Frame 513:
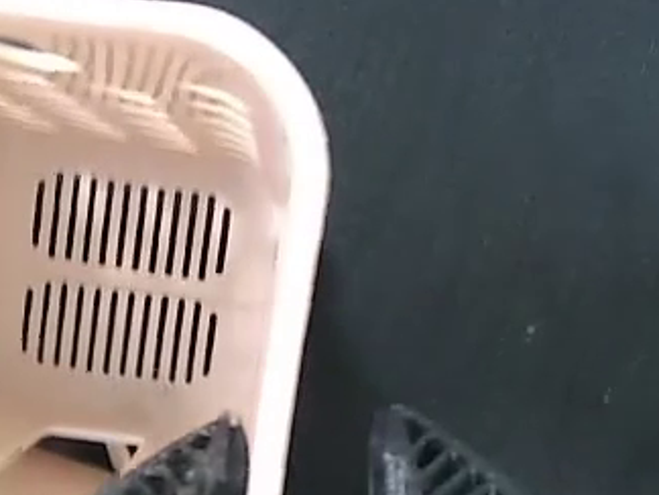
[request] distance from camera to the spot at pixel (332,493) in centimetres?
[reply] 24.0
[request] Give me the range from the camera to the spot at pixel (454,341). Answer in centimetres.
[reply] 25.1
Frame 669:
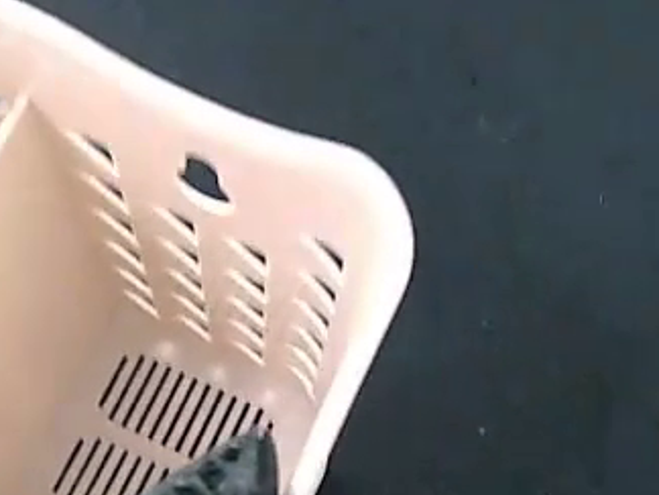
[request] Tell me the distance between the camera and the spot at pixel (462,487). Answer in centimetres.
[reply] 27.4
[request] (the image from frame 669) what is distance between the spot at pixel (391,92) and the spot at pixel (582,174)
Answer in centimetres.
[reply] 7.0
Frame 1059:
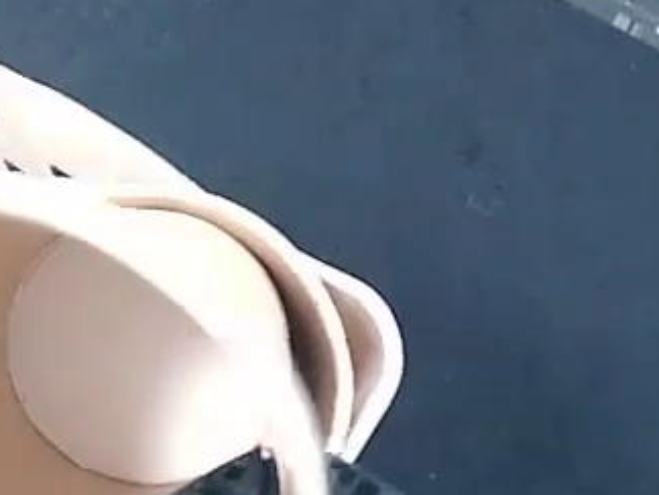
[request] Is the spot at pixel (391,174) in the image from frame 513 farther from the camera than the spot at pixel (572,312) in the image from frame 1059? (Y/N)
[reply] N.
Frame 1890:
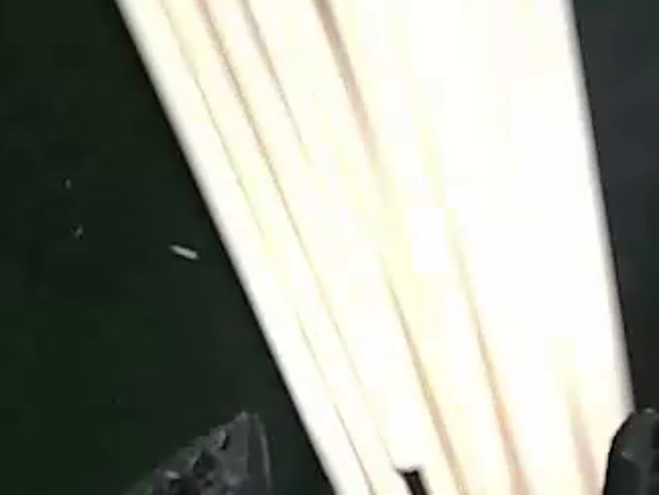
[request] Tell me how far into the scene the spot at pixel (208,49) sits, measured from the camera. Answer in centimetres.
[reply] 14.5
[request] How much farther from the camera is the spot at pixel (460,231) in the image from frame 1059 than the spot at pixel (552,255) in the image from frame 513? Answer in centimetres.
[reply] 8.4
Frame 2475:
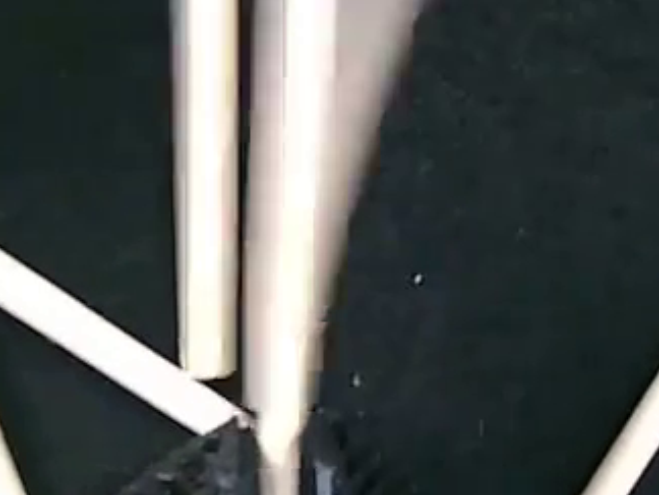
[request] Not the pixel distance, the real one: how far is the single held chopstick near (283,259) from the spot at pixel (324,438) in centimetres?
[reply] 2.4
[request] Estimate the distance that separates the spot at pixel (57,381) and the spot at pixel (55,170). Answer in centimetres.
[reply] 2.7
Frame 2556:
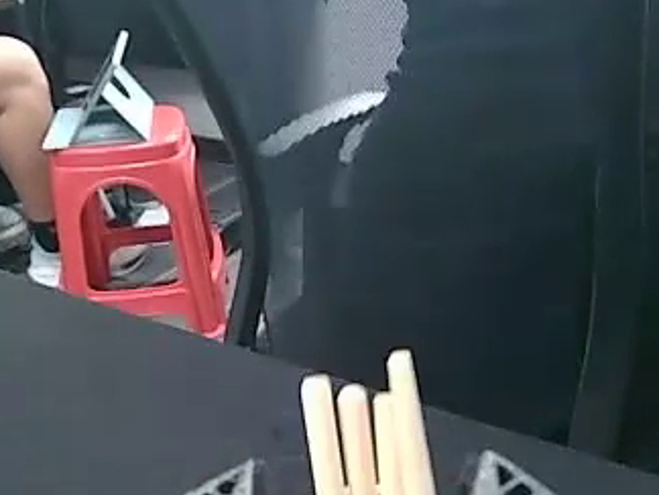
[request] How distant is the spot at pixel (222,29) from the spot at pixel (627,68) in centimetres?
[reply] 30.4
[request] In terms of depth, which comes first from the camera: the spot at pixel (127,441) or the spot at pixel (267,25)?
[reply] spot at pixel (127,441)
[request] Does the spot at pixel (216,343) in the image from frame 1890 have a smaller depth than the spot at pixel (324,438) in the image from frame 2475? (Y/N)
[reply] N.
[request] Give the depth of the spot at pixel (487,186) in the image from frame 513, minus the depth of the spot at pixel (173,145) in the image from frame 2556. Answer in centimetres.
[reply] -131.8
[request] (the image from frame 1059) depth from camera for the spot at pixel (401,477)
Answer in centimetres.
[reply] 31.2
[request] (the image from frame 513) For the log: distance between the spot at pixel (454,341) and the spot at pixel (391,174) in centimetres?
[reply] 5.1
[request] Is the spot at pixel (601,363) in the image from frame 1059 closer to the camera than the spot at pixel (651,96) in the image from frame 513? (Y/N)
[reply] N.
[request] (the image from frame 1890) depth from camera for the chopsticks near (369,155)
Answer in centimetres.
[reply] 14.9
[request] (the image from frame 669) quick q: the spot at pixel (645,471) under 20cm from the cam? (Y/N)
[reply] N.
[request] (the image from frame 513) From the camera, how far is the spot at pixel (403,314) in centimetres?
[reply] 25.3
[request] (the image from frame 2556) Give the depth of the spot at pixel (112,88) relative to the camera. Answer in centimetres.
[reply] 166.6
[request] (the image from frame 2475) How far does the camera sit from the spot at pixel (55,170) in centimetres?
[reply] 11.4
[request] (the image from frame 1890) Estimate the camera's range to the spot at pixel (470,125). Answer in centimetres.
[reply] 15.0
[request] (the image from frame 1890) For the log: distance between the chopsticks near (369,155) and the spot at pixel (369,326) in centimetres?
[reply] 2.7
